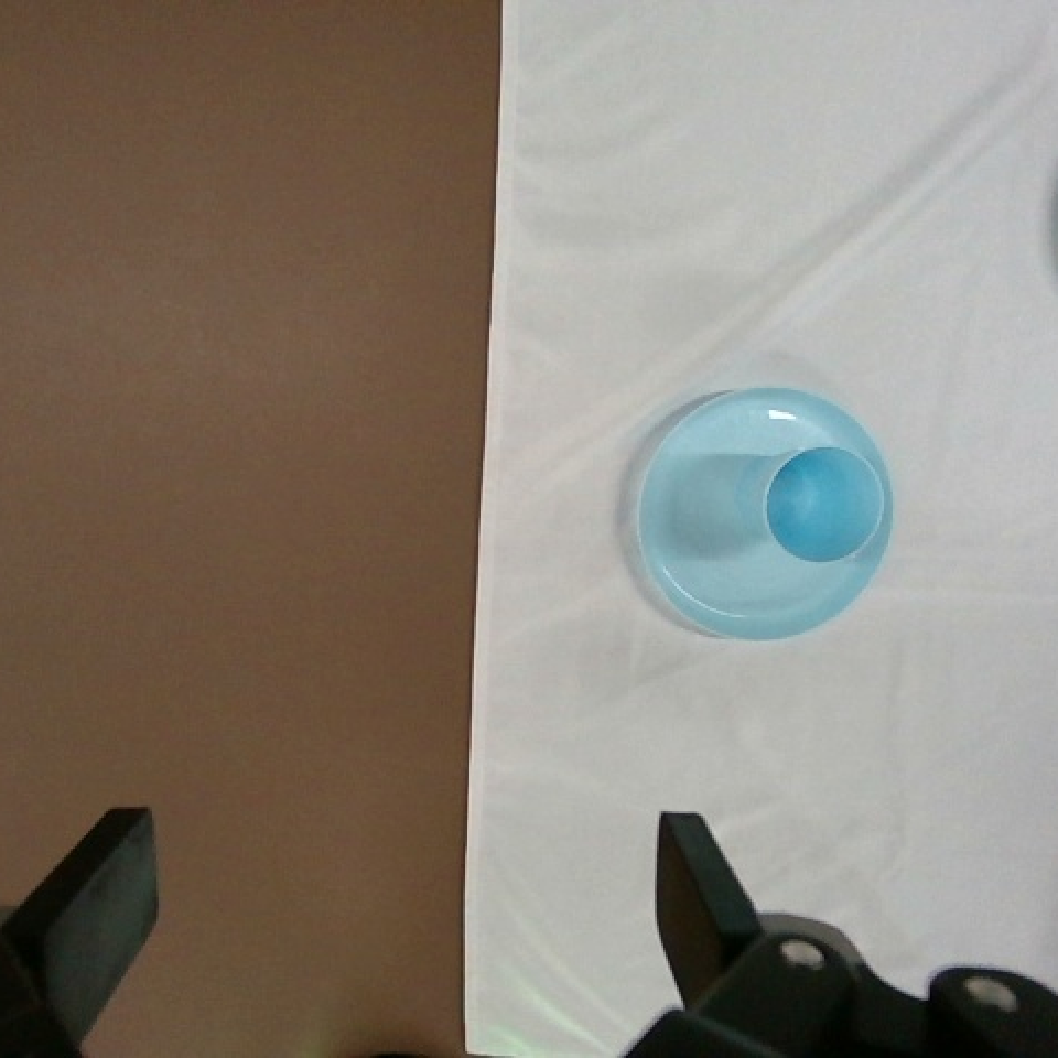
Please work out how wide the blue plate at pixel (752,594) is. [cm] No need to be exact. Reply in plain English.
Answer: About 17 centimeters, judging by the image.
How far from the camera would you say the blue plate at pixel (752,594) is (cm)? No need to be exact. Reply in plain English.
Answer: Approximately 63 centimeters.
